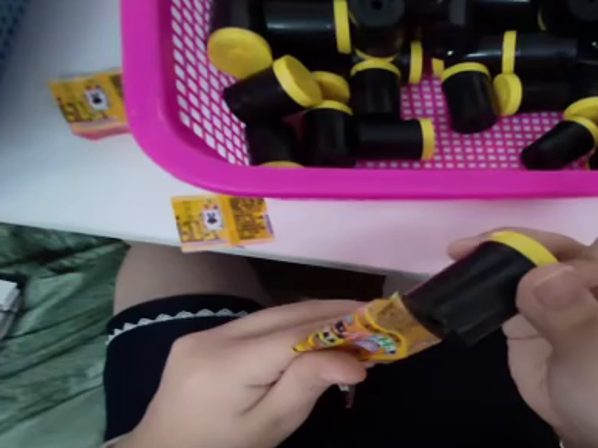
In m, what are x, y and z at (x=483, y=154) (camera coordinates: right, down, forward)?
(0.121, -0.062, 0.326)

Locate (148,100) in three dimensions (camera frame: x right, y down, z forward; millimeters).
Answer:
(-56, -63, 239)

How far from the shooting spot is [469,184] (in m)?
0.214

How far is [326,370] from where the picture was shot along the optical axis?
16.3 cm

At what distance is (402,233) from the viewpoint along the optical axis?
30.0cm

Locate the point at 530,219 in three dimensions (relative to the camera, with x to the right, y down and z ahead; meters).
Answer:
(0.146, -0.007, 0.298)

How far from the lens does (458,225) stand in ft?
0.982

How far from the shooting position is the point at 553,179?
0.210m

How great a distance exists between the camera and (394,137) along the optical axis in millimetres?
300

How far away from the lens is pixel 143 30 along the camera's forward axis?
0.258 m

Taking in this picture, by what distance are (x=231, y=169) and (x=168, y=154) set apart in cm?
2.5

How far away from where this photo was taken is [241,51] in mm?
296

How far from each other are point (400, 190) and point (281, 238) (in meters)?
0.109

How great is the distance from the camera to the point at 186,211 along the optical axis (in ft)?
1.036
